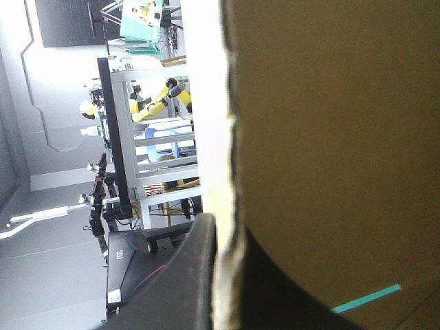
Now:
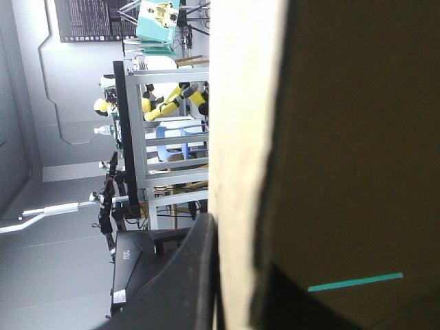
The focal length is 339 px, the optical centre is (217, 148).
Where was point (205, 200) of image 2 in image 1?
[198, 197]
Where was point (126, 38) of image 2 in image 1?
[110, 38]
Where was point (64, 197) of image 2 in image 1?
[53, 205]
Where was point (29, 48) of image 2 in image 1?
[12, 54]
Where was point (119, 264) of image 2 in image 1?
[113, 264]
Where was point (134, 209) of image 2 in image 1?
[125, 209]
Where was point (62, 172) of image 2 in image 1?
[50, 179]
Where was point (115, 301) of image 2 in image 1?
[109, 301]
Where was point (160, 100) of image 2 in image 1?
[148, 101]
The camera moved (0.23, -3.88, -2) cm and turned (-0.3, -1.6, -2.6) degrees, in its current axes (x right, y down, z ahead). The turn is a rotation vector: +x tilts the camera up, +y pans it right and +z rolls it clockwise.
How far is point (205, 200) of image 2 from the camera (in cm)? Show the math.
In image 1: (198, 197)
Lens distortion: small
With the camera's turn undone = (198, 197) rotated by (0.3, 1.6, 2.6) degrees = (205, 194)
Disparity in y = 194 - 200 = -6 px, too small to triangulate
Estimated depth ≈ 217.5 cm
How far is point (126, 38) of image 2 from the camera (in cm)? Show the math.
In image 1: (110, 38)
Lens distortion: small
With the camera's turn undone = (110, 38) rotated by (0.3, 1.6, 2.6) degrees = (125, 32)
Disparity in y = 32 - 38 = -6 px, too small to triangulate
Estimated depth ≈ 337.8 cm
